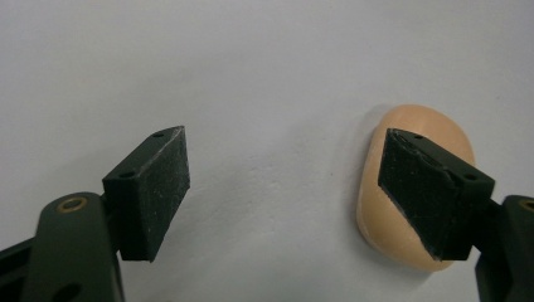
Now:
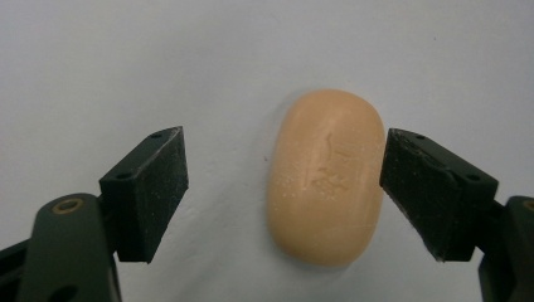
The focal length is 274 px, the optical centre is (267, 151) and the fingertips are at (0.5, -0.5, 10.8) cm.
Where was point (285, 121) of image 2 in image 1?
[378, 128]
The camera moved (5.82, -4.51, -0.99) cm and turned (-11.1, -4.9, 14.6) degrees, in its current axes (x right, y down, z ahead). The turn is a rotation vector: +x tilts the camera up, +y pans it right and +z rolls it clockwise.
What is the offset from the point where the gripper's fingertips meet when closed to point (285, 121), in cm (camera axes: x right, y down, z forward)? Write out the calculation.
Match in image 1: (378, 128)
Lens distortion: small
Without the rotation = (378, 128) rotated by (11.1, 4.9, -14.6) degrees = (395, 38)
Disparity in x = 395 - 285 = 110 px
Pixels from centre = 395 - 267 = 128 px
Depth = (focal length × move right - pixels from centre × move ahead) / disparity = (274 × 5.82 - 128 × (-0.99)) / 110 = (1594.68 - (-126.72)) / 110 = 1721.4 / 110 = 15.6 cm
Right of the camera = (x - centre x) × depth / focal length = (285 - 267) × 15.6 / 274 = 1.0 cm
Down from the camera = (y - centre y) × depth / focal length = (121 - 151) × 15.6 / 274 = -1.7 cm
Offset = (right, down, depth) - fingertips = (1.0, -1.7, 15.6) - (0.5, -0.5, 10.8) = (0.5, -1.2, 4.8) cm
Would closing now pinch that exact spot? no
